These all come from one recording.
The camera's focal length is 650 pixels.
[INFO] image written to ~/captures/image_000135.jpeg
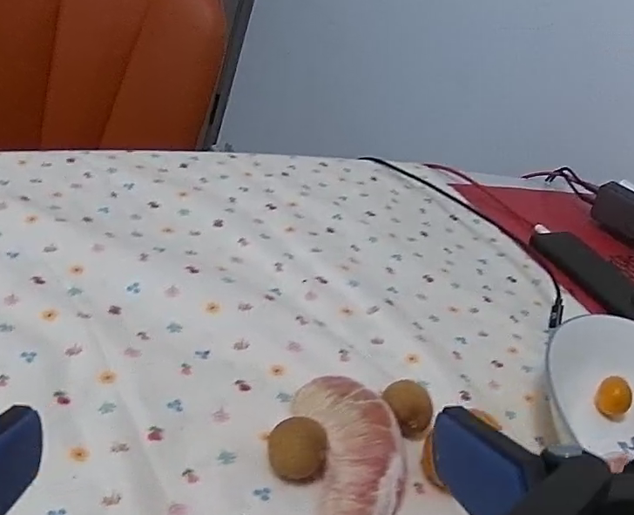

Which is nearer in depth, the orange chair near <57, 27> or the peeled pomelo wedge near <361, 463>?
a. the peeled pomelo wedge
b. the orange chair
a.
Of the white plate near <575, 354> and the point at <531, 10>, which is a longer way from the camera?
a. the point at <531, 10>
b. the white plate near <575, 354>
a.
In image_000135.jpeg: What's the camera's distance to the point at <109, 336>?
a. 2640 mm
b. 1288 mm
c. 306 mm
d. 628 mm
c.
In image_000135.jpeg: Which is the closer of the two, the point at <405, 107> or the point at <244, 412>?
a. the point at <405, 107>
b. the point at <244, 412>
b.
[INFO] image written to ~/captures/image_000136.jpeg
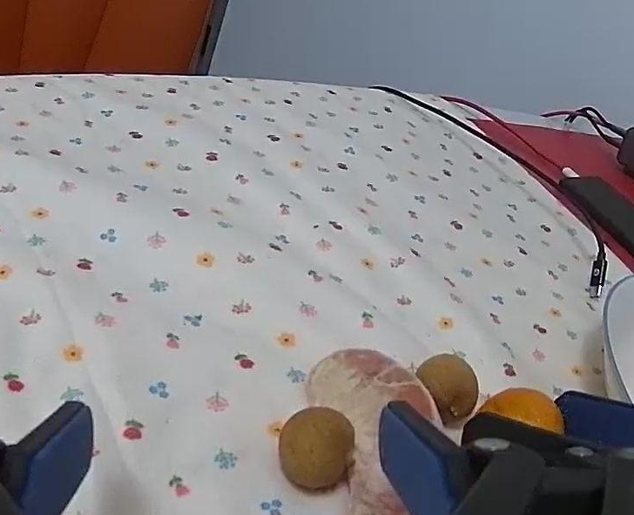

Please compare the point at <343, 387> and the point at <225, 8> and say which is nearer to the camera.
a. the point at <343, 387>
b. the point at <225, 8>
a.
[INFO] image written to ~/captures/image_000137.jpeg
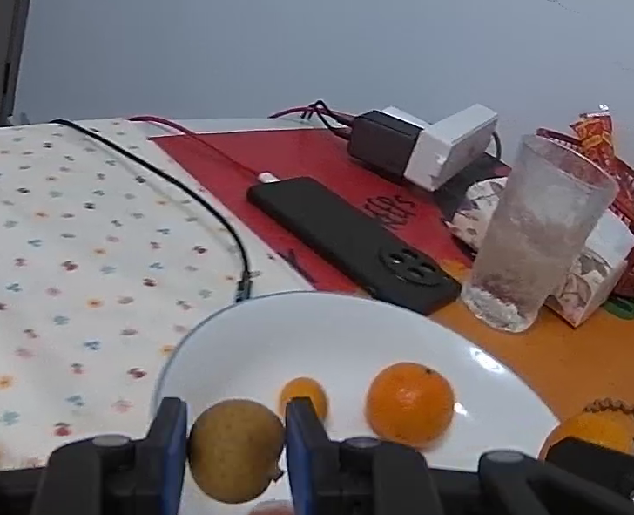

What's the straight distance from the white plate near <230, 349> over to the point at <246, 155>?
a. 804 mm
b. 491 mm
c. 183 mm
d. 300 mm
d.
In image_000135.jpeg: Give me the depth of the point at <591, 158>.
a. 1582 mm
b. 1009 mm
b.
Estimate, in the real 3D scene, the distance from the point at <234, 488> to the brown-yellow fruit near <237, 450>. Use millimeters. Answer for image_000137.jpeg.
9 mm
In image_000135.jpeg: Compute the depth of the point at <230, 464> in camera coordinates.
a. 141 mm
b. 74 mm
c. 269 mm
c.
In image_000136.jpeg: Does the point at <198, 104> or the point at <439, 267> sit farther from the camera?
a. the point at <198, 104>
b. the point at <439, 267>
a.
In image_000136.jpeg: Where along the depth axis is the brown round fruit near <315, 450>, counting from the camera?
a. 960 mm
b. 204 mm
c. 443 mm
b.
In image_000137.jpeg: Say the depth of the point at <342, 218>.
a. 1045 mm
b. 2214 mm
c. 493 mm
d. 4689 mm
c.
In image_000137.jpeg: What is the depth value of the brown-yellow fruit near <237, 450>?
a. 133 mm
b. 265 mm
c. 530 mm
a.
